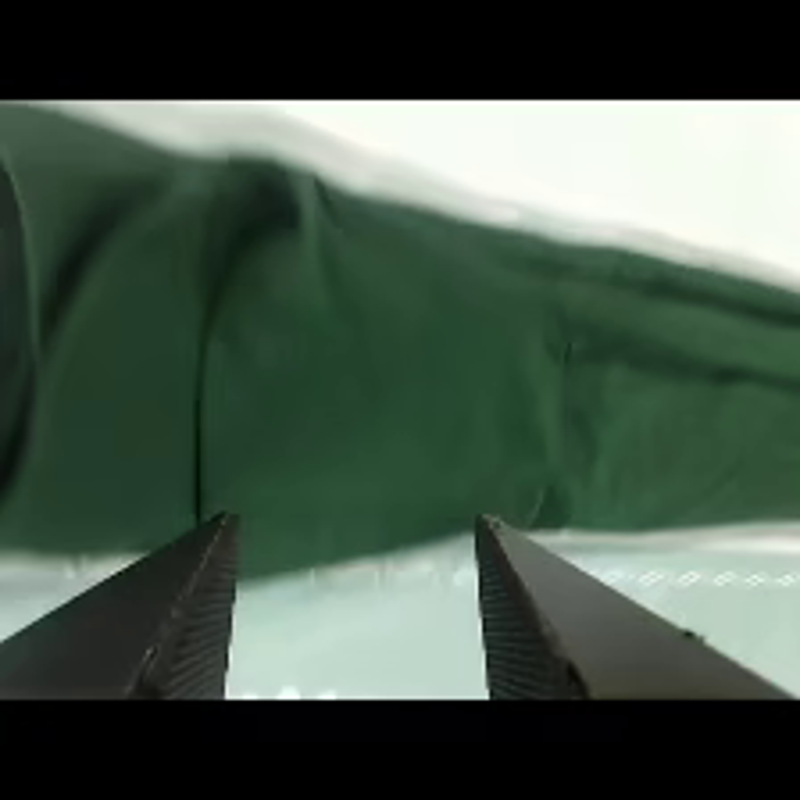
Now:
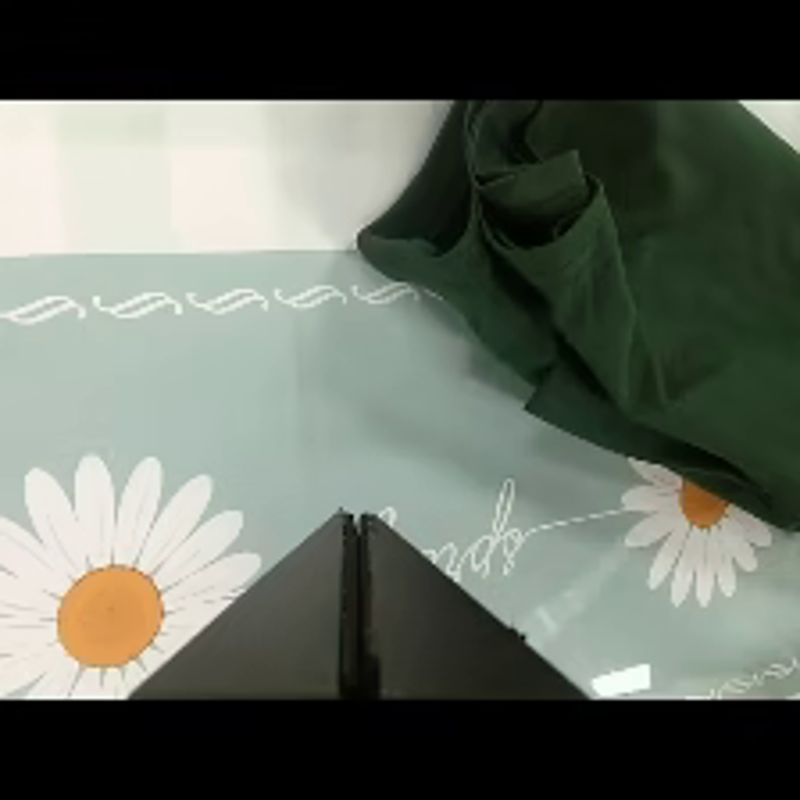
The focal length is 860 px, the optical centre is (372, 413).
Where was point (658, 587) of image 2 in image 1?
out of view
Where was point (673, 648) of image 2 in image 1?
out of view
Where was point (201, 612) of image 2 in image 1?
out of view
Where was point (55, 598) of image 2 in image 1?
out of view
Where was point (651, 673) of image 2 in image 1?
out of view
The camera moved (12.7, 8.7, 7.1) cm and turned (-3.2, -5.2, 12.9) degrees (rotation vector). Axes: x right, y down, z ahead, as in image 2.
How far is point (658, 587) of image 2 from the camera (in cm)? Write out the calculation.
Match in image 1: out of view, so can't triangulate
Depth by eye ≈ 45.1 cm
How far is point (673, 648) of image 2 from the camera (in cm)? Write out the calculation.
Match in image 1: out of view, so can't triangulate
Depth by eye ≈ 45.7 cm
